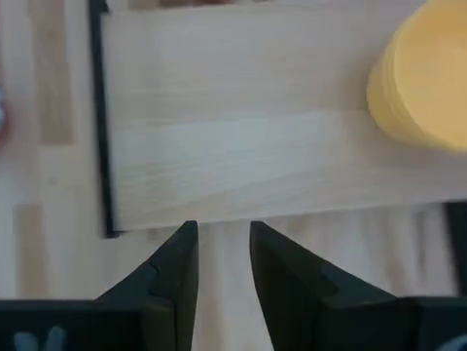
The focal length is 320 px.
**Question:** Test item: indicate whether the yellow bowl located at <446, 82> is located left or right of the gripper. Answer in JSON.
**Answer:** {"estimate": "right"}

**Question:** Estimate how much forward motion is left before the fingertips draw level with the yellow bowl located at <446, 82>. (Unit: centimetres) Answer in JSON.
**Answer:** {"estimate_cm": 16.5}

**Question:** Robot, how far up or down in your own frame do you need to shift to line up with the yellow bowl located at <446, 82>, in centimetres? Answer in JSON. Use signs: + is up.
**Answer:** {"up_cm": 3.8}

